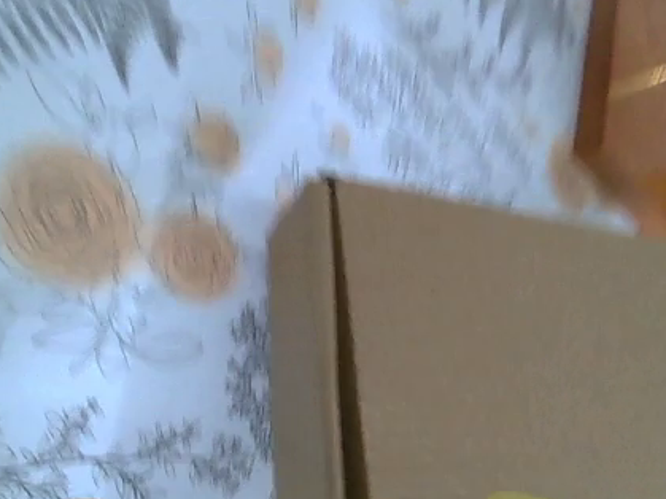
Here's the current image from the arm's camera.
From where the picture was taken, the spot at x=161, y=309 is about 7.1in away.
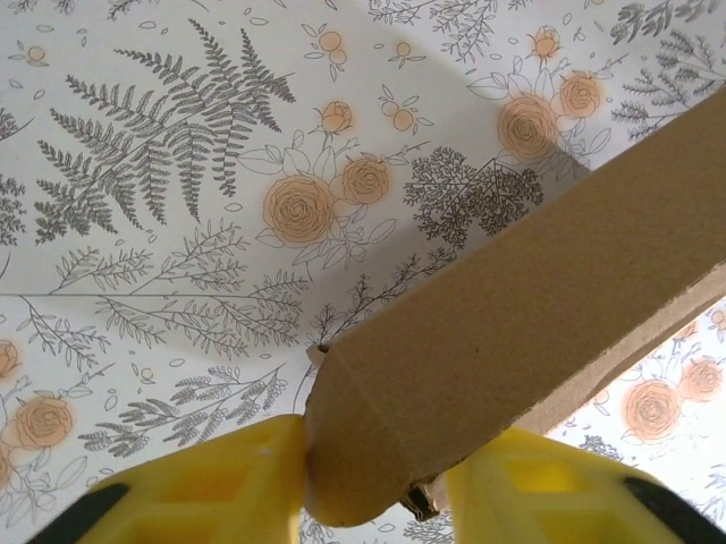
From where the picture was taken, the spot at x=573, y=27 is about 10.8in away.
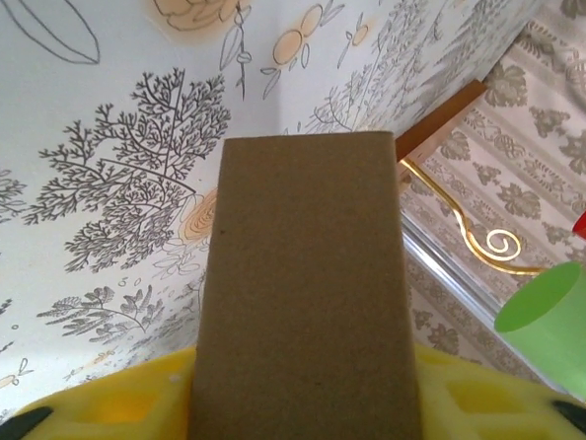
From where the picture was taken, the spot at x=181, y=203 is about 5.4in away.
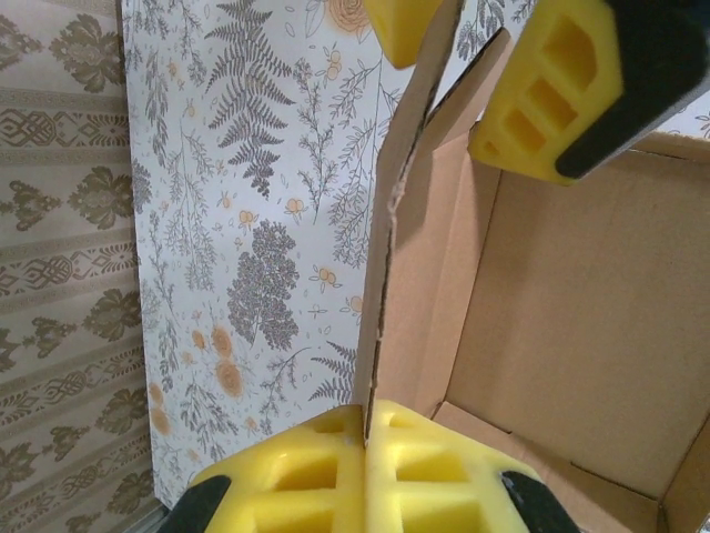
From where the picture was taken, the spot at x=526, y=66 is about 3.0in away.
